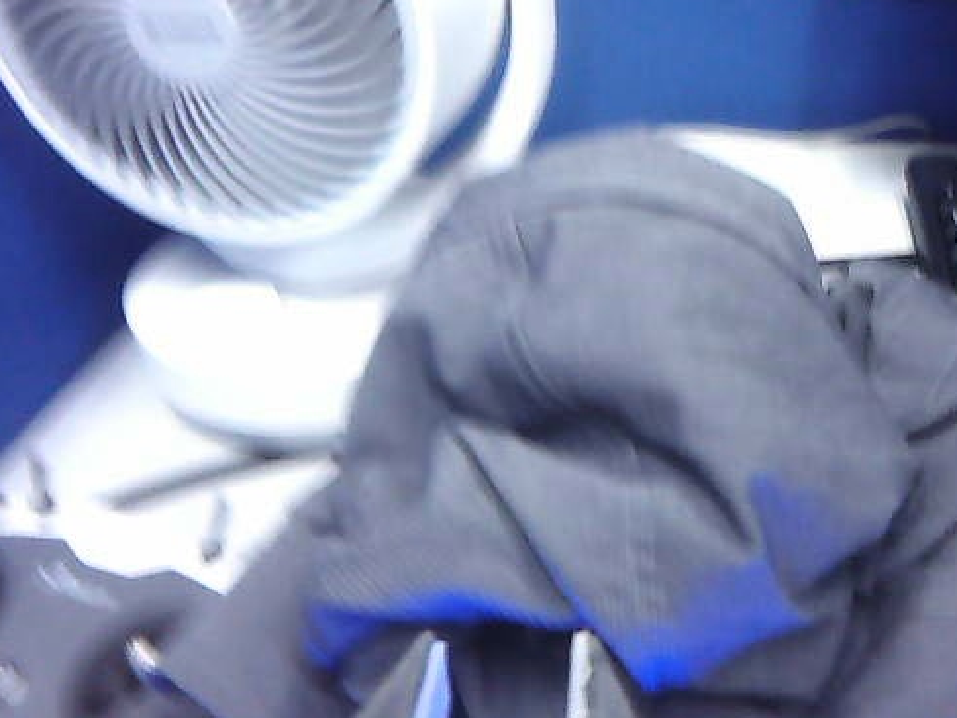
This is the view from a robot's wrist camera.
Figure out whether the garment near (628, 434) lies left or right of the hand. right
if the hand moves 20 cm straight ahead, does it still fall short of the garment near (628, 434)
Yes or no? no
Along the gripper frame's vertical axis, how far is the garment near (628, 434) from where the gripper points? down by 6.3 cm
